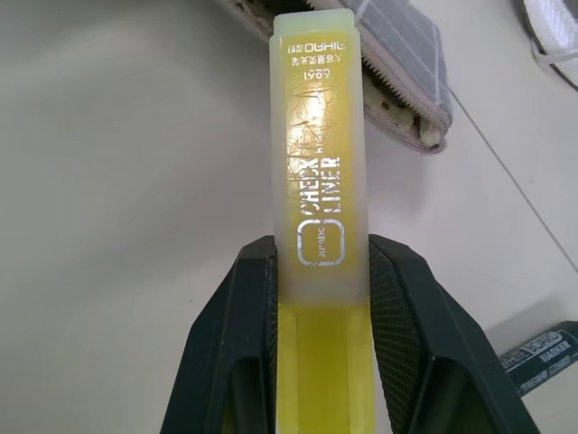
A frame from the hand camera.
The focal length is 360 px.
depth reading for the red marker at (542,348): 187 mm
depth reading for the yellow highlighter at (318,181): 91 mm
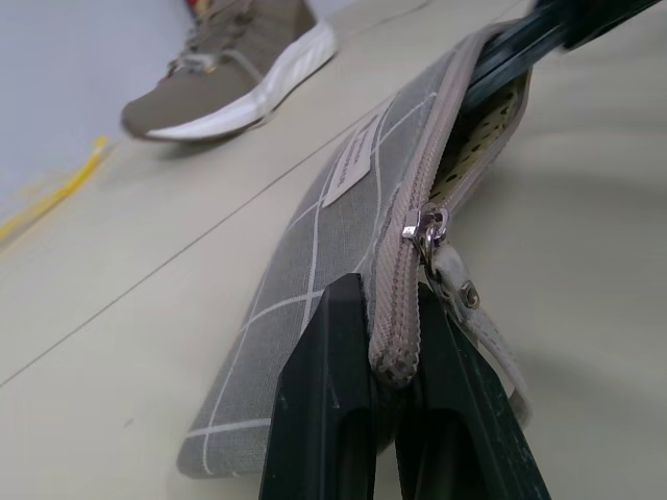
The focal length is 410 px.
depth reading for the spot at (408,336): 65 mm
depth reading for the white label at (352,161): 158 mm
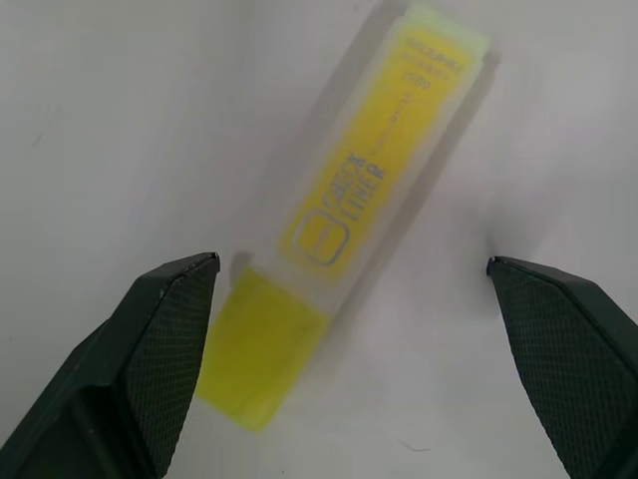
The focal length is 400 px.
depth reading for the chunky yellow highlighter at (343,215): 97 mm
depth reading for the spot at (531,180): 101 mm
